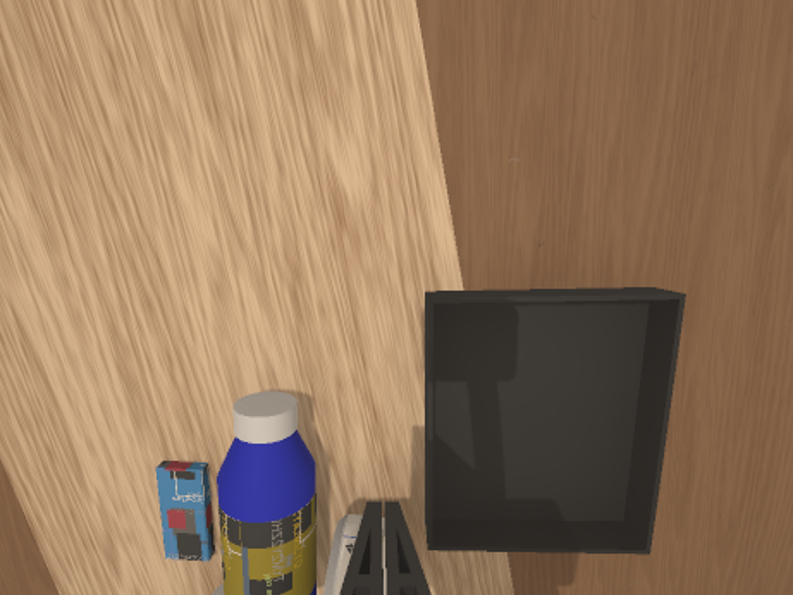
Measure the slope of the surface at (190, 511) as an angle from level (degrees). 0
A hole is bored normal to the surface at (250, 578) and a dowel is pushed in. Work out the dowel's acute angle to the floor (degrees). 85
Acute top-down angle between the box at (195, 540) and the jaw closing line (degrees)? 87
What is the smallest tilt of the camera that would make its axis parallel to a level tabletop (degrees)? 81
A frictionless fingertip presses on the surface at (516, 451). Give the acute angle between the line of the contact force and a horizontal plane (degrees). 90
